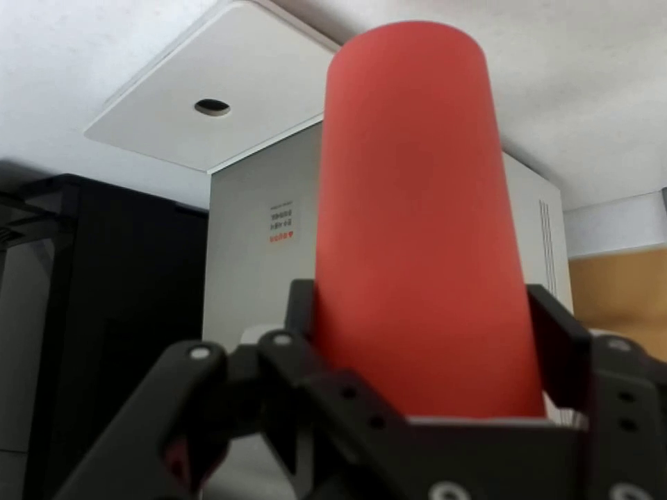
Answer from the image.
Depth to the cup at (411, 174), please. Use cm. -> 15.0
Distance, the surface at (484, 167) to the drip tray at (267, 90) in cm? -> 16.9
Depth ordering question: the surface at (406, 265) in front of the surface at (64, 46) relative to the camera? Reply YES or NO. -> YES
